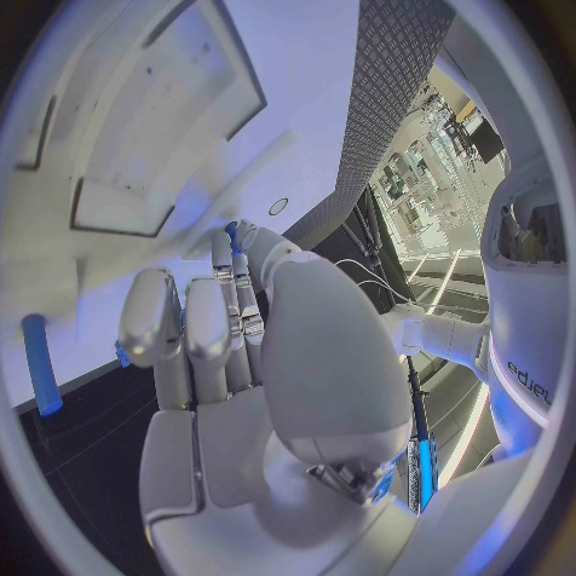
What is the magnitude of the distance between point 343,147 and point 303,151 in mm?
62

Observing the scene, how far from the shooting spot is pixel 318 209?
0.272 meters

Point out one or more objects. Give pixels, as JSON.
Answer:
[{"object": "blue peg", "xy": [44, 364]}, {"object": "board", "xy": [142, 107]}]

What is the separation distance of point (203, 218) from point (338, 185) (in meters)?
0.211

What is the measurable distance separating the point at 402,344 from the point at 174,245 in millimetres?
520

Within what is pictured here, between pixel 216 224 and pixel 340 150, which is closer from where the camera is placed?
pixel 216 224

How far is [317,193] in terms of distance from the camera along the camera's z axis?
0.667ft

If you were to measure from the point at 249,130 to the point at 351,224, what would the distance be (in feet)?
2.411

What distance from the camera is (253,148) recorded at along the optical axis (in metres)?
0.077

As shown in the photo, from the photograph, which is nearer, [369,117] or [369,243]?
[369,117]

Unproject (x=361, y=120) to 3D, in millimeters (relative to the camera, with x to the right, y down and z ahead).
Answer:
(70, -125, 114)

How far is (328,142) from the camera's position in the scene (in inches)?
4.67

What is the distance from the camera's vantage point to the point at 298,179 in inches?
5.60

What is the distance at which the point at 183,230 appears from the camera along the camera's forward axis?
3.67 inches

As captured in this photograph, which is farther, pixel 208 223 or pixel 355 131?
pixel 355 131

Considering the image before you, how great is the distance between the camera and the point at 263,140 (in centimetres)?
7.8

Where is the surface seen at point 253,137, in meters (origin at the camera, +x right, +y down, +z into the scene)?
(-0.018, -0.064, 0.071)

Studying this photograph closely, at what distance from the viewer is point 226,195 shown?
0.311ft
